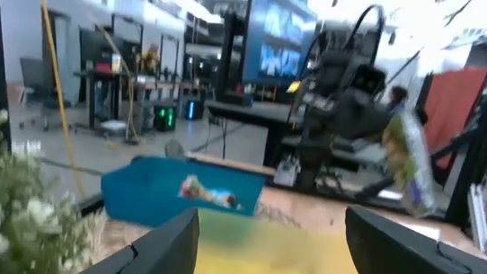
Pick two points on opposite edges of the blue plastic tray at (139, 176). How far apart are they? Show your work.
True size ≈ 29.2 cm
Opposite edges: (102, 192), (260, 192)
Size in pixels = 260 - 102 = 158 px
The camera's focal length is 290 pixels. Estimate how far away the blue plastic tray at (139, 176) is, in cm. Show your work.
Distance from the camera = focal length · true size / size in pixels = 290 · 29.2 / 158 = 53.6 cm
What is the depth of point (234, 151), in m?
3.98
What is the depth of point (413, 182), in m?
0.33
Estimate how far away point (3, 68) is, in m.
1.98
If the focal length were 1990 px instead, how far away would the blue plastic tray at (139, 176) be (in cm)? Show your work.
Distance from the camera = focal length · true size / size in pixels = 1990 · 29.2 / 158 = 367.8 cm
